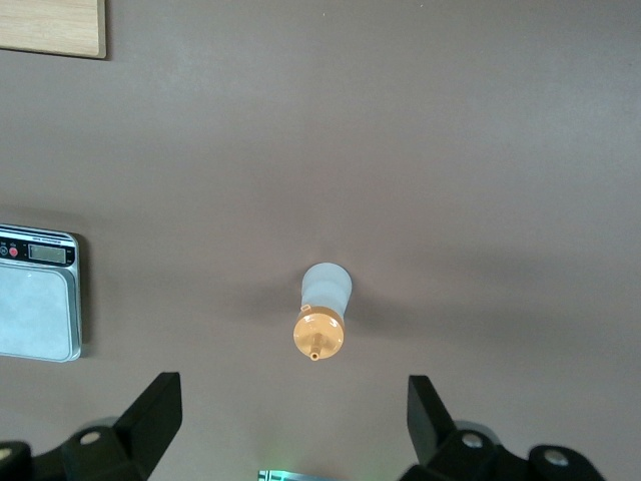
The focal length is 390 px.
| L/R offset to the bottle at pixel (323, 312) | right: 1.3 cm |
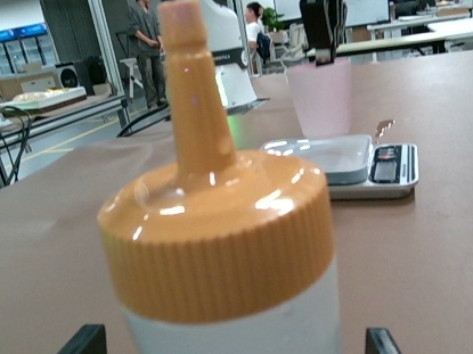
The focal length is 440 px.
| L/R offset to the cup at pixel (321, 98) | right: 8.0 cm |
